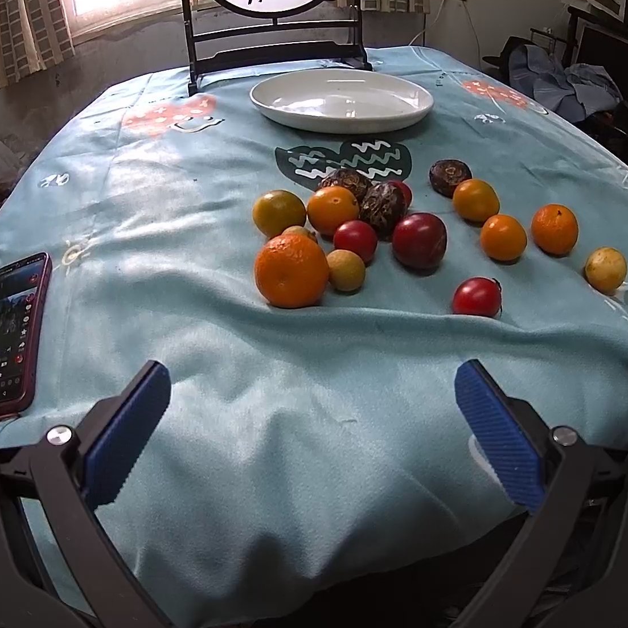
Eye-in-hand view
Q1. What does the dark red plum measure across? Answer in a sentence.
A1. I'd estimate 0.039 m.

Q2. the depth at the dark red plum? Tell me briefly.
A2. Roughly 0.225 m from the viewpoint.

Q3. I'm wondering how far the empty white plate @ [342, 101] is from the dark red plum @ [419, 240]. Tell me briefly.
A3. Roughly 0.346 m.

